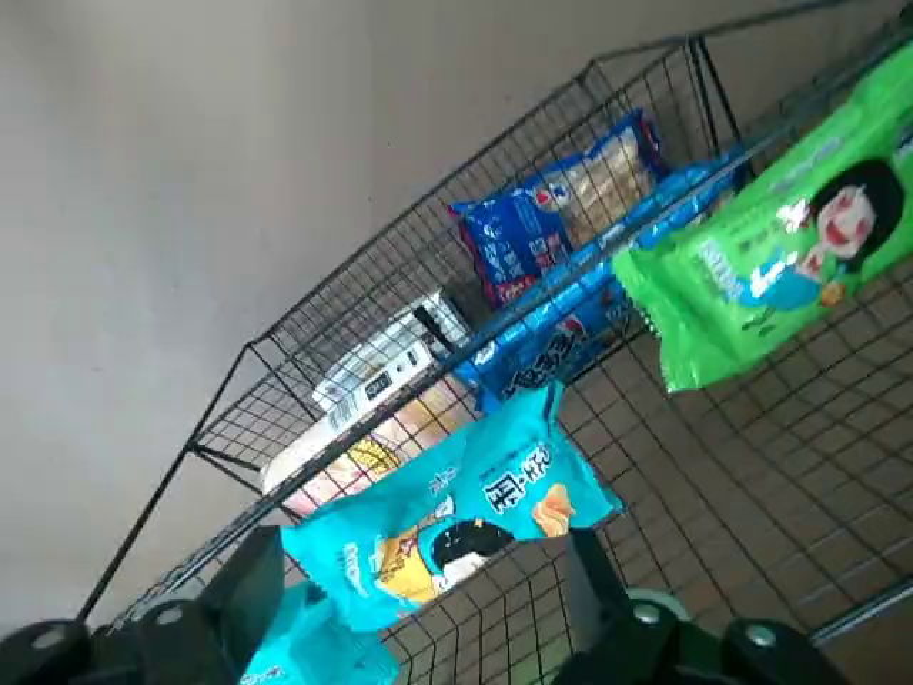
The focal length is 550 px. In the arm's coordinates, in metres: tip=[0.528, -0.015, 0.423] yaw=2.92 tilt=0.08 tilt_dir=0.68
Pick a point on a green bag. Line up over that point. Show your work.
Green bag: pixel (779, 259)
Going straight down, the gripper lands at: (440, 476)
Error right in the image ≈ 0.103 m
Error up in the image ≈ 0.076 m
Image right, in the arm's axes = (cos(yaw), sin(yaw)) = (cos(2.92), sin(2.92)) = (-0.976, 0.220)
Image up, in the arm's axes = (-sin(yaw), cos(yaw)) = (-0.220, -0.976)
Move = error right × image right + error up × image up = 0.103 × (-0.976, 0.220) + 0.076 × (-0.220, -0.976) = (-0.117, -0.052) m
New position = tip + move = (0.528, -0.015) + (-0.117, -0.052) = (0.411, -0.067) m
Length of the move = √((-0.117)² + (-0.052)²) = 0.128 m
Lined up to begin with (within 0.02 m)? 0.128 ≥ 0.02, so no
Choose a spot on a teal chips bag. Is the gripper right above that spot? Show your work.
Teal chips bag: pixel (458, 521)
Going straight down, the gripper lands at: (440, 476)
Error right in the image ≈ 0.008 m
Error up in the image ≈ -0.006 m
Image right, in the arm's axes = (cos(yaw), sin(yaw)) = (cos(2.92), sin(2.92)) = (-0.976, 0.220)
Image up, in the arm's axes = (-sin(yaw), cos(yaw)) = (-0.220, -0.976)
Move = error right × image right + error up × image up = 0.008 × (-0.976, 0.220) + (-0.006) × (-0.220, -0.976) = (-0.006, 0.008) m
New position = tip + move = (0.528, -0.015) + (-0.006, 0.008) = (0.522, -0.007) m
Length of the move = √((-0.006)² + 0.008²) = 0.010 m
Lined up (within 0.02 m)? 0.010 < 0.02, so yes
